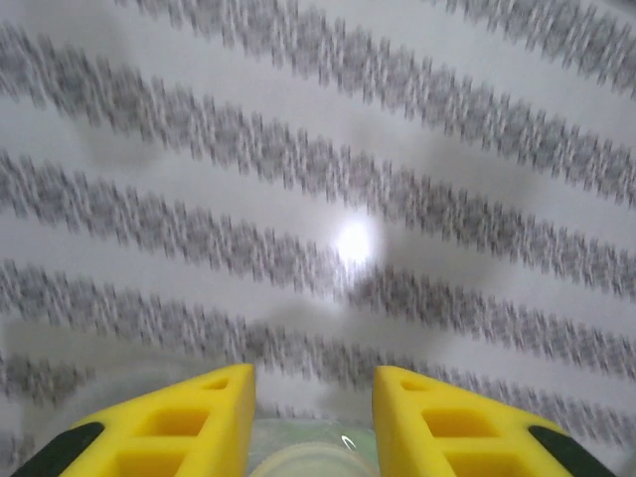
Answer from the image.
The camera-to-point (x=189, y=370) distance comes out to 558 mm.
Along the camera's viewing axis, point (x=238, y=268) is 531 mm out.
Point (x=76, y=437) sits 65 mm from the camera.
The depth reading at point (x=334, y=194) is 518 mm.
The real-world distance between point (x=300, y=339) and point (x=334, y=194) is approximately 219 mm.
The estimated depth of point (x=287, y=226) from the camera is 522 mm.
